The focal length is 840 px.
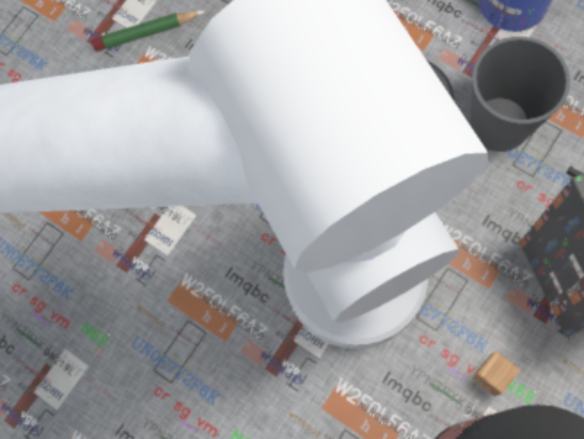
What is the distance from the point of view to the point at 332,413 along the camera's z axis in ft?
2.269

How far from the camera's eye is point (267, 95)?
318 millimetres

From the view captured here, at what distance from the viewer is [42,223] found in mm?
749

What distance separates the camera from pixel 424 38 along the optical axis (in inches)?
30.49

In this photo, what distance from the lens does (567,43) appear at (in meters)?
0.765
